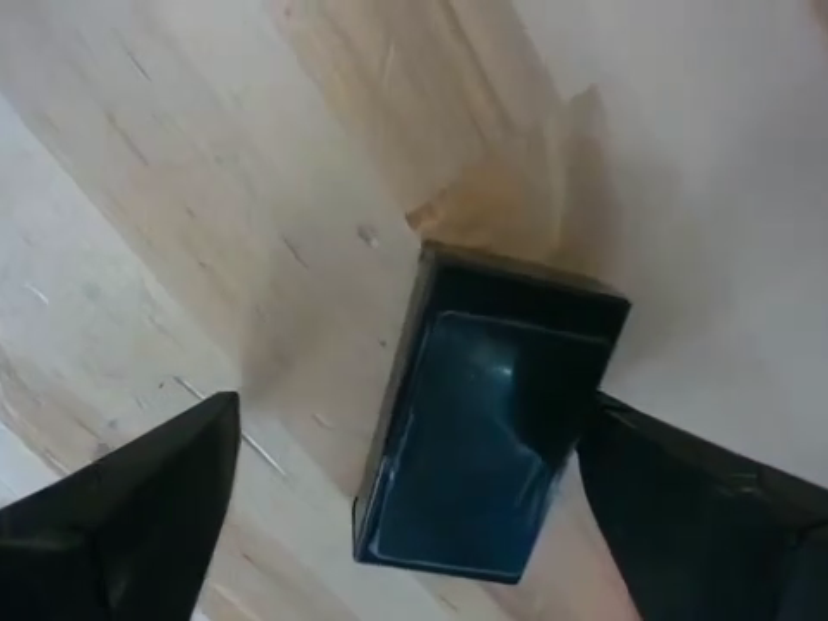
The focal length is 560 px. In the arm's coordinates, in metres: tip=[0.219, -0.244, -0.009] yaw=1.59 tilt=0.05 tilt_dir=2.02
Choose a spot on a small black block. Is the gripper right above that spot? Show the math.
Small black block: at (492, 439)
Spot straight below the gripper: (408, 413)
Offset right in the picture ≈ 0.014 m
Offset up in the picture ≈ 0.001 m
Picture right, in the arm's axes = (cos(yaw), sin(yaw)) = (cos(1.59), sin(1.59)) = (-0.019, 1.000)
Picture up, in the arm's axes = (-sin(yaw), cos(yaw)) = (-1.000, -0.019)
Move = offset right · picture right + offset up · picture up = 0.014 · (-0.019, 1.000) + 0.001 · (-1.000, -0.019) = (-0.001, 0.014) m
Goal = tip + move = (0.219, -0.244) + (-0.001, 0.014) = (0.218, -0.230) m
Distance to move = √((-0.001)² + 0.014²) = 0.014 m
Lined up (within 0.02 m)? 0.014 < 0.02, so yes
